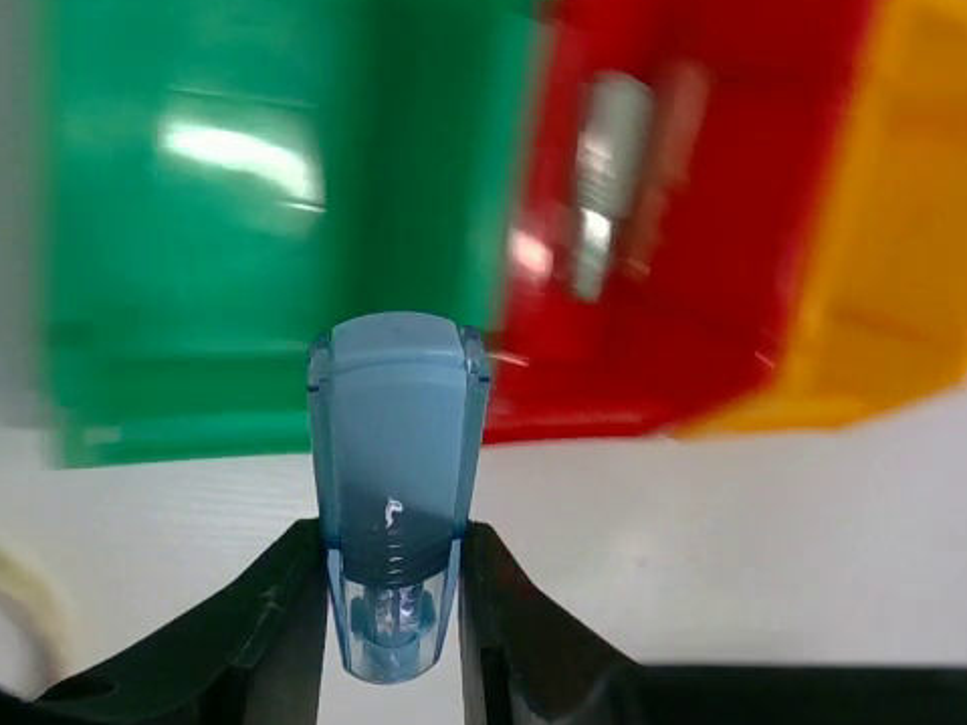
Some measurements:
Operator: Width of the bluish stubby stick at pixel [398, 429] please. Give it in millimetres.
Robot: Roughly 25 millimetres
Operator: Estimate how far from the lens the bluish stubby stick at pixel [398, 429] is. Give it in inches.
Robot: Roughly 4.6 inches
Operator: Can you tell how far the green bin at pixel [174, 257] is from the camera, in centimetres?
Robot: Roughly 25.0 centimetres
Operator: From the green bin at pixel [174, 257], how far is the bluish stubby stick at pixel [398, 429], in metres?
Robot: Roughly 0.163 metres
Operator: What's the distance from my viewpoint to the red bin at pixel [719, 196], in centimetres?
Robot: Roughly 29.3 centimetres
